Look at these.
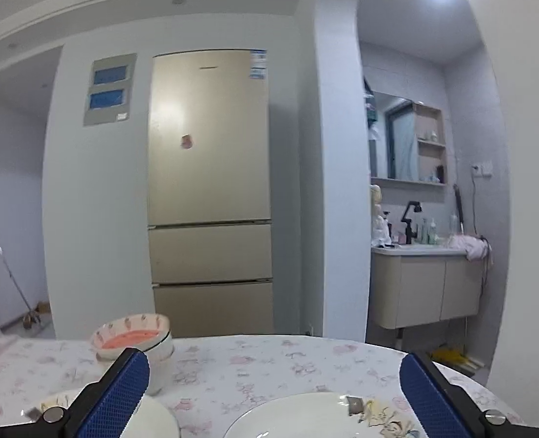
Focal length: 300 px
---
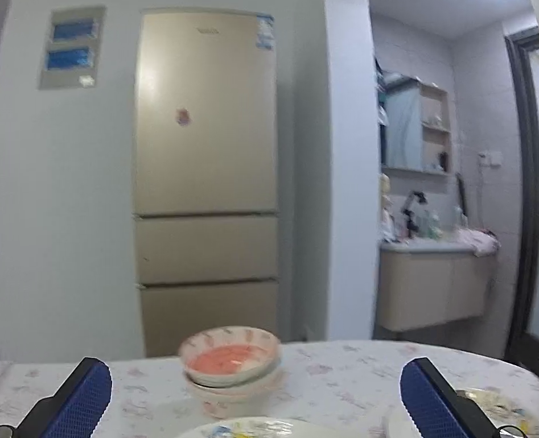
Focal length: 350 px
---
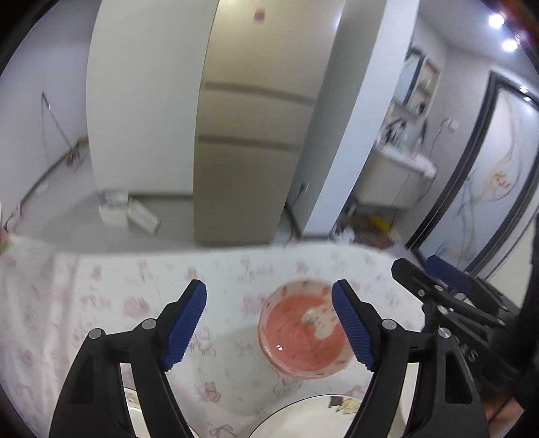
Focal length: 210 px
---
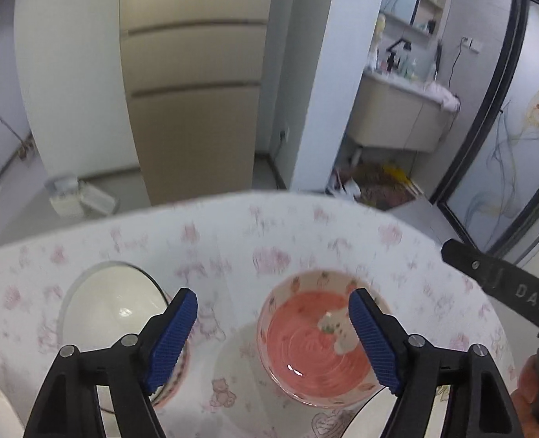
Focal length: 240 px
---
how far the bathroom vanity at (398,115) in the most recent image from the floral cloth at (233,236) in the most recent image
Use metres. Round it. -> ~1.3 meters.
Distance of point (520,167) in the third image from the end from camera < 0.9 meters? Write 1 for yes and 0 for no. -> 0
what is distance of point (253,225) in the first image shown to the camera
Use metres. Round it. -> ~1.2 meters.
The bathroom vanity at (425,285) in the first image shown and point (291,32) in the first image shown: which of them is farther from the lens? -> Point (291,32) in the first image shown.
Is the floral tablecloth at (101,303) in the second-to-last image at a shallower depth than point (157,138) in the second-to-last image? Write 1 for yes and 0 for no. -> 1
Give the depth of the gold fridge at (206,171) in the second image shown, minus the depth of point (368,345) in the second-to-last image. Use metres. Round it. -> 1.2 meters.
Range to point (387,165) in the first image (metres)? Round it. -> ~1.8 meters.
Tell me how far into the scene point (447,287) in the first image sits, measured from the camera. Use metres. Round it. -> ~1.4 meters.
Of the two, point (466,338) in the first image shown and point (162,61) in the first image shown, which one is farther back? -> Point (466,338) in the first image shown.
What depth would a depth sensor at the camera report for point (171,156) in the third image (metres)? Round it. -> ~1.3 meters.
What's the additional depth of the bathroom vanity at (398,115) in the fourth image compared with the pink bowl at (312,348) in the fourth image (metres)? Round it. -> ~0.9 meters.
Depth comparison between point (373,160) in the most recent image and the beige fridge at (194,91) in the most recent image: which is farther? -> Point (373,160) in the most recent image.
